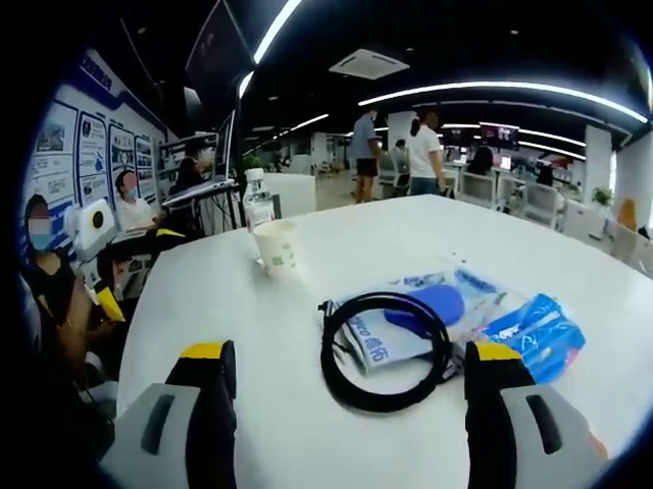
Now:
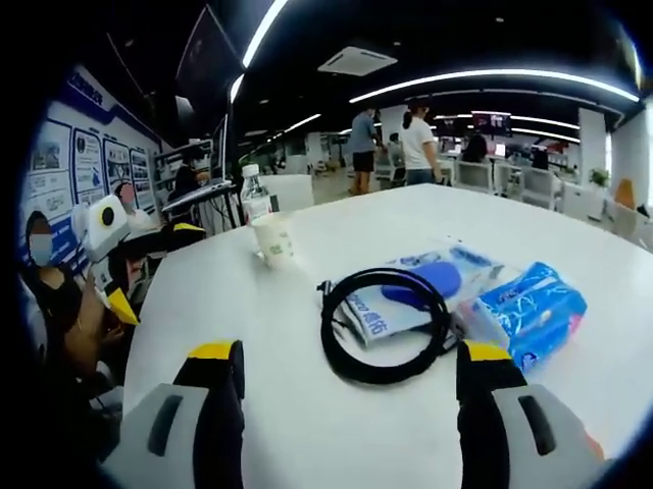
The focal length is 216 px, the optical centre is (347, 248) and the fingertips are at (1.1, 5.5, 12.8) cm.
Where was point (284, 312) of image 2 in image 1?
[283, 327]
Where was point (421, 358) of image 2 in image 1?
[421, 387]
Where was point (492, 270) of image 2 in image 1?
[496, 297]
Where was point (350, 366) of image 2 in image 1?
[349, 392]
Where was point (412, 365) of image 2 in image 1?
[411, 394]
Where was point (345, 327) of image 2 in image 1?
[346, 352]
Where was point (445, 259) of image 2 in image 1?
[449, 282]
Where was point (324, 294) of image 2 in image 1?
[326, 315]
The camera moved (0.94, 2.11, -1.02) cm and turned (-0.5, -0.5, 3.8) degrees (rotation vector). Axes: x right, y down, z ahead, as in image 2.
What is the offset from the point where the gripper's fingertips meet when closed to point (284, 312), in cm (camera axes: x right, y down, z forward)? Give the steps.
Same point in image 1: (283, 327)
Lens distortion: too large to triangulate
Depth ≈ 26.3 cm
Right of the camera ≈ -8.2 cm
Down from the camera ≈ 8.3 cm
Offset = (right, down, depth) − fingertips = (-8.2, 8.3, 26.3) − (1.1, 5.5, 12.8) = (-9.3, 2.8, 13.5) cm
Between the fingers? no
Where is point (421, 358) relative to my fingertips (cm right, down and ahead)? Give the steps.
Same point in image 1: (421, 387)
Lens distortion: too large to triangulate
Depth ≈ 16.4 cm
Right of the camera ≈ 6.5 cm
Down from the camera ≈ 9.6 cm
Offset = (right, down, depth) − fingertips = (6.5, 9.6, 16.4) − (1.1, 5.5, 12.8) = (5.4, 4.1, 3.6) cm
Between the fingers? no
